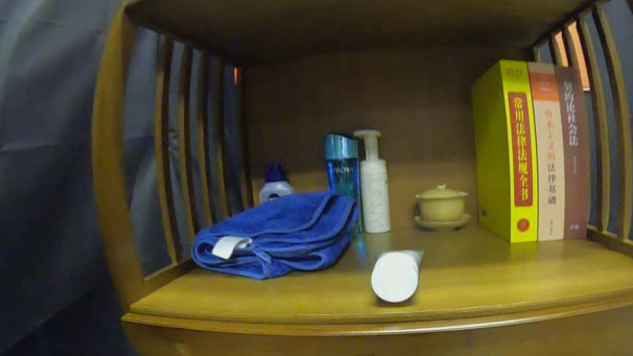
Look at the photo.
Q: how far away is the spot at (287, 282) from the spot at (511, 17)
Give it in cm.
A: 51.0 cm.
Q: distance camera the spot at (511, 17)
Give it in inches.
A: 15.8 in.
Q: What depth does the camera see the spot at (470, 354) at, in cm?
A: 19.6 cm.
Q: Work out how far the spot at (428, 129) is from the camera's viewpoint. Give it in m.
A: 0.553 m.
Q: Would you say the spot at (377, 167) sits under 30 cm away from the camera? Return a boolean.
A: False
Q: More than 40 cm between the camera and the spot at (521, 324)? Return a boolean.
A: False
